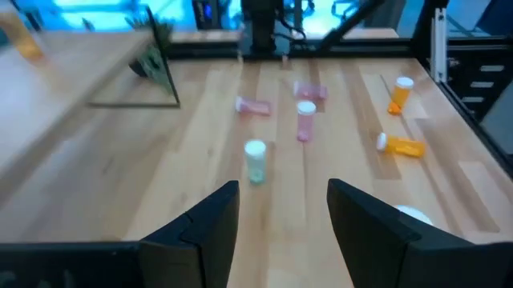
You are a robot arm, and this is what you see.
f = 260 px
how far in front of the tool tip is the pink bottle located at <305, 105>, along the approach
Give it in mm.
Roughly 288 mm
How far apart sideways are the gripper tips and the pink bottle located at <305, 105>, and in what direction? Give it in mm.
58 mm right
